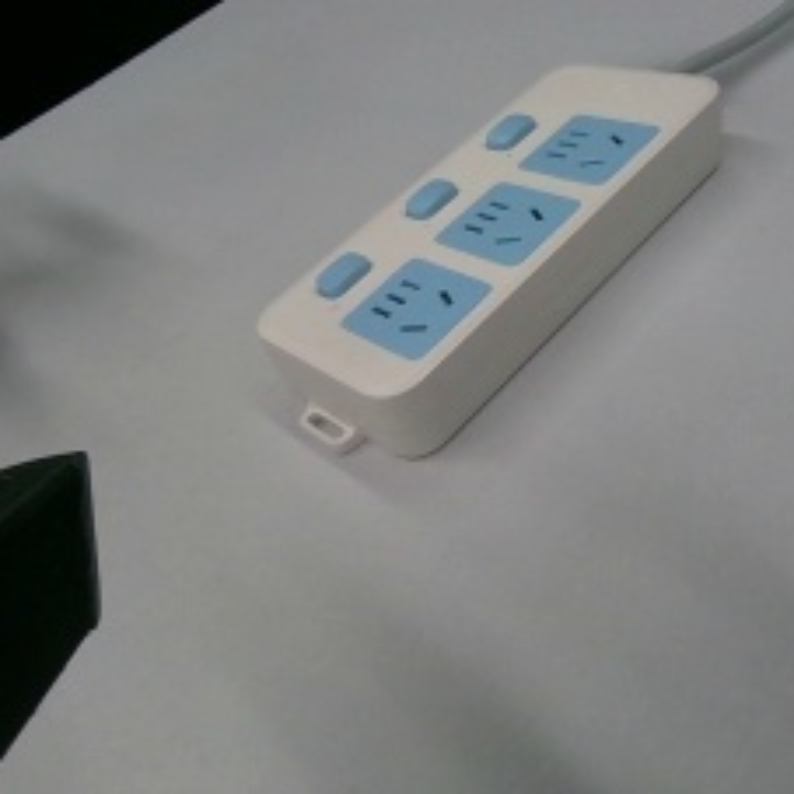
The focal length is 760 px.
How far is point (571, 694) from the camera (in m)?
0.166
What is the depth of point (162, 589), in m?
0.221
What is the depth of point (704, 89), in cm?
25.0
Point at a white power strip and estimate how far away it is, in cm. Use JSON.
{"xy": [400, 334], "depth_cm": 21.5}
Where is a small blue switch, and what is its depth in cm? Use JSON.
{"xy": [348, 271], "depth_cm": 24.0}
